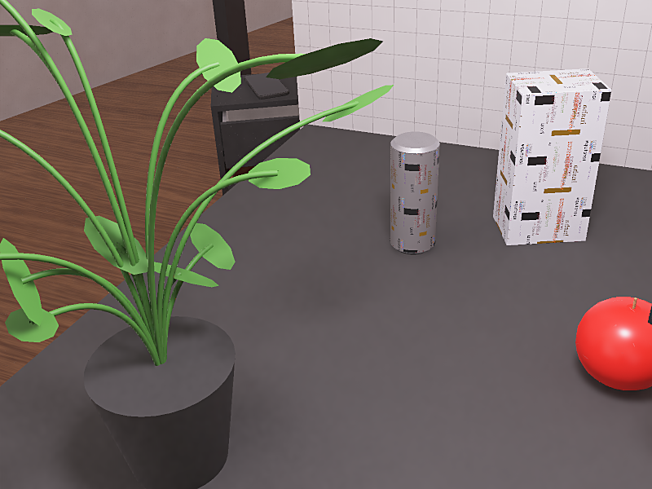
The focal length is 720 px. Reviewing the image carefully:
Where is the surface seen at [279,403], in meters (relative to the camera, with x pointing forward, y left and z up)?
(0.639, 0.041, -0.141)

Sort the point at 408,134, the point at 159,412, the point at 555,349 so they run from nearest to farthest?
the point at 159,412
the point at 555,349
the point at 408,134

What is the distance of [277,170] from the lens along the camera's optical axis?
449 millimetres

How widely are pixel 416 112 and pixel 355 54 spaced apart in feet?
2.50

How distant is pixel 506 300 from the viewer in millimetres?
753

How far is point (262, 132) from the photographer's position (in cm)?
150.6

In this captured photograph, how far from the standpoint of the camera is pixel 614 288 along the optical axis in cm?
76.2

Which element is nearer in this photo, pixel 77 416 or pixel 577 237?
pixel 77 416

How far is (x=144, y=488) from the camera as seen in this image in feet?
1.86

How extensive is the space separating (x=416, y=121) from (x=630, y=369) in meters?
0.59

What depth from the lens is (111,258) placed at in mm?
493

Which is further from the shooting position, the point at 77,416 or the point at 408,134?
the point at 408,134

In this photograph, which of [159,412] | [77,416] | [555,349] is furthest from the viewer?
[555,349]

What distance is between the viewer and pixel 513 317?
0.73 m

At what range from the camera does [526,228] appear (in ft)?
2.73

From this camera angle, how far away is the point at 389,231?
0.88 m

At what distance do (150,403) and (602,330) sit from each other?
1.220 feet

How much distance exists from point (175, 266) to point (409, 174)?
13.63 inches

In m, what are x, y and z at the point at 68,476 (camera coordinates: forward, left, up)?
(0.579, 0.207, -0.186)

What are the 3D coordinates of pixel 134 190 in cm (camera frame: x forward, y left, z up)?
(254.4, 67.8, 19.1)

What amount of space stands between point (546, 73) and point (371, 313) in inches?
12.96

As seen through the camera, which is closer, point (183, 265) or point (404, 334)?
point (404, 334)

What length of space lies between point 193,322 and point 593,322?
33.7 centimetres
